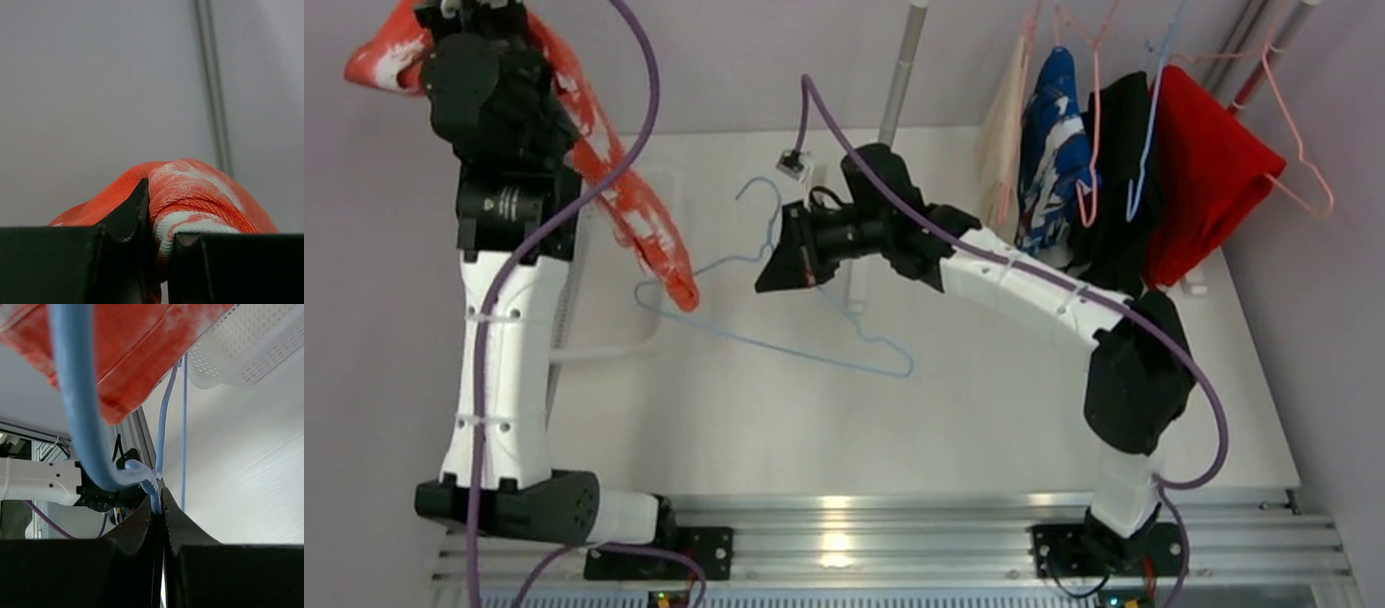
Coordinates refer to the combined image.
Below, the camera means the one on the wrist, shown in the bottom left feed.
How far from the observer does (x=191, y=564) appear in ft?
0.104

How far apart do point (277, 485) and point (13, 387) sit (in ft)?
2.005

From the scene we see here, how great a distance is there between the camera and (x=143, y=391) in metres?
0.194

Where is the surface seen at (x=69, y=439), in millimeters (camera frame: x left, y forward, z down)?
(265, 812, -52)

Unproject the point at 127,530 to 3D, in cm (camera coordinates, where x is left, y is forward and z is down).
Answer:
(0.9, 8.6, 2.6)

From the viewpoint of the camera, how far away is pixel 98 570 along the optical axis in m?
0.032

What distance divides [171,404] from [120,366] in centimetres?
34.4

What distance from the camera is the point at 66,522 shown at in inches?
29.11

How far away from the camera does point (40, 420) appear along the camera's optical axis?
0.718 meters

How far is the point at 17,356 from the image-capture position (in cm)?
54.7

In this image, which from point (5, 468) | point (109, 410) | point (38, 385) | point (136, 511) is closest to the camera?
point (136, 511)

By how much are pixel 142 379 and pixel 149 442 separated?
1.183ft

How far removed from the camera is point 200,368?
35.4cm

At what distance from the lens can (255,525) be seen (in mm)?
340

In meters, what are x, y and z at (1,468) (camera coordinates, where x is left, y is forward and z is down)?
(0.213, 0.360, 0.018)

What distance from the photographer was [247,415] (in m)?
0.382

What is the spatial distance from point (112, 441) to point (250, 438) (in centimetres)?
36.2

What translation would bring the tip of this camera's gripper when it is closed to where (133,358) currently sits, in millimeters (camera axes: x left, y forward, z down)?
(17, 29, -91)

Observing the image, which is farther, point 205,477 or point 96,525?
point 96,525

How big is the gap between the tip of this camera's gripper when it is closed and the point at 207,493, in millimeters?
277

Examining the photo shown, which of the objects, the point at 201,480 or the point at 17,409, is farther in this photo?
the point at 17,409

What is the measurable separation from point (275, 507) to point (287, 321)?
225 mm

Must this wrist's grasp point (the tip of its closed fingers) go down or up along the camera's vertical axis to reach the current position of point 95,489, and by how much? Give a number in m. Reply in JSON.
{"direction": "down", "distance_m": 0.035}

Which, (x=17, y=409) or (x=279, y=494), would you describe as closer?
(x=279, y=494)

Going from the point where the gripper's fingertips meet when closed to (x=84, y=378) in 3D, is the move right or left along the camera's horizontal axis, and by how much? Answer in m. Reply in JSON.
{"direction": "left", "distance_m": 0.017}

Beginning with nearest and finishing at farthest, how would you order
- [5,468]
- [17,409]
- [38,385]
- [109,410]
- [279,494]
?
[109,410], [279,494], [5,468], [38,385], [17,409]

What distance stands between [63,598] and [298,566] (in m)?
0.030
